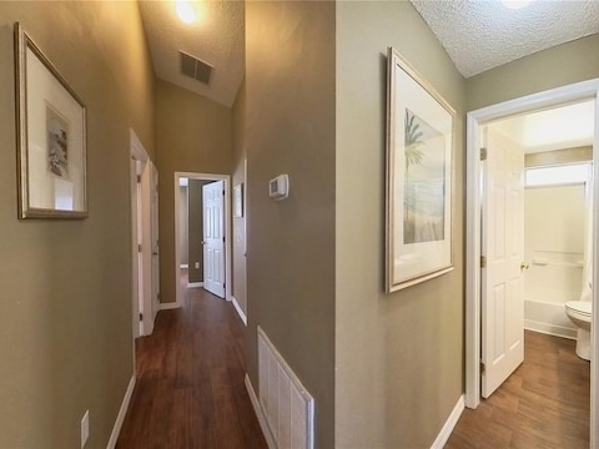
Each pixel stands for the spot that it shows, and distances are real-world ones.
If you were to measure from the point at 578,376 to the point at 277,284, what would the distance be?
2.74 m

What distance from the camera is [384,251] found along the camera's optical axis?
1.15 metres

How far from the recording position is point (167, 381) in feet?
8.06

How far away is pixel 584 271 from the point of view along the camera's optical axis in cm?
302

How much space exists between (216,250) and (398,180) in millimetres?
4366

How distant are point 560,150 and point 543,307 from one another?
1825 millimetres

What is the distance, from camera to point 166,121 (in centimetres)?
432

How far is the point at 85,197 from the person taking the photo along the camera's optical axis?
140 cm

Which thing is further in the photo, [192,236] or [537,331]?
[192,236]

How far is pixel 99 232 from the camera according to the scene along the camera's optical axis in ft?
5.28

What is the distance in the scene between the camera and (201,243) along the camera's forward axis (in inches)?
241

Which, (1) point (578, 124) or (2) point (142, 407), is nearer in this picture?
(2) point (142, 407)

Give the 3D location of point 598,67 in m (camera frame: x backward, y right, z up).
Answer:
(-1.47, 1.56, 0.82)

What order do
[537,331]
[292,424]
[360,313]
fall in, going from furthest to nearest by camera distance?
[537,331] → [292,424] → [360,313]

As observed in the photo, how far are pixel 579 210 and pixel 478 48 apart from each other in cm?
279

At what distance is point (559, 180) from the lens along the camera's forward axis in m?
3.30

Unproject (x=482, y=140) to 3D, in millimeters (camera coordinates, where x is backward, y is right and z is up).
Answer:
(-1975, 1259, 579)

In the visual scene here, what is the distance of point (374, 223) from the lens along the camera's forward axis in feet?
3.71

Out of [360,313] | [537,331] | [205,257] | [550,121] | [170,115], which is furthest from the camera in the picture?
[205,257]

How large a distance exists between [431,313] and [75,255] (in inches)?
66.8

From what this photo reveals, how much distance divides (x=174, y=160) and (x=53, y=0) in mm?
3403

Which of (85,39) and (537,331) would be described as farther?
(537,331)

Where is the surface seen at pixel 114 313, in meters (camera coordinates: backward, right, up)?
(-1.86, -1.12, -0.54)
